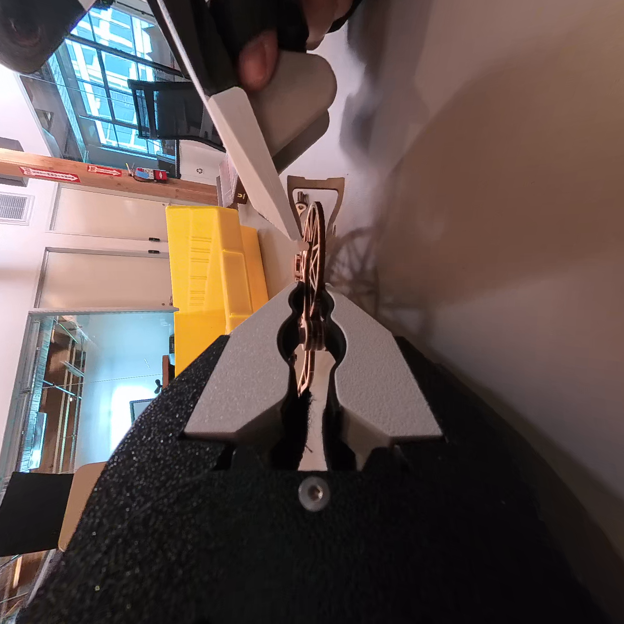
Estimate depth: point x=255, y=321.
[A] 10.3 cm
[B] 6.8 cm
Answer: [A]
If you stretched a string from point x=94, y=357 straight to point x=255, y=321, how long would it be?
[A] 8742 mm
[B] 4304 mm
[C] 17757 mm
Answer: [B]
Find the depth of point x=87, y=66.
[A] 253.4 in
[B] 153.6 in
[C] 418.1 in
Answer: [B]
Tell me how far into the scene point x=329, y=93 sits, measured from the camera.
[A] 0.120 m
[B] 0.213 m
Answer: [A]
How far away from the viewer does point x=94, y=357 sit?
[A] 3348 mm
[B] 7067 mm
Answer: [A]
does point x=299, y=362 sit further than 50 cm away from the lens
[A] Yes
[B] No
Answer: [B]
